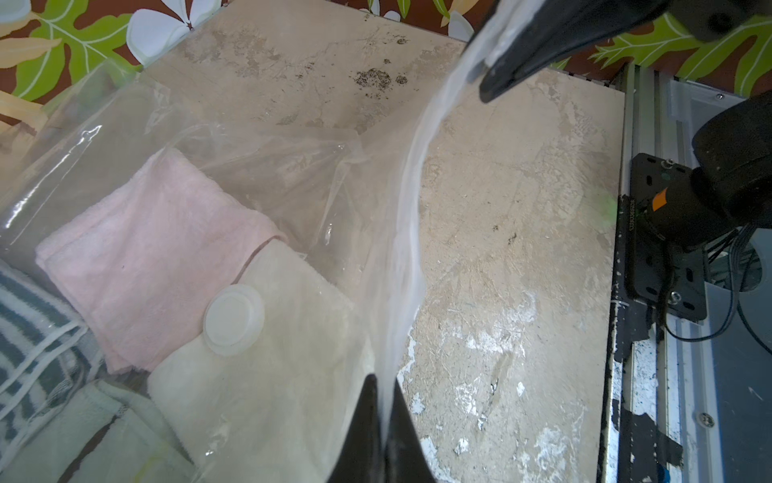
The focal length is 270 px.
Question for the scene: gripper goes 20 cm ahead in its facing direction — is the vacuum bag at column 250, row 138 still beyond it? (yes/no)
yes
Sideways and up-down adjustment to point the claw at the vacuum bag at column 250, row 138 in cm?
18 cm left; 3 cm up
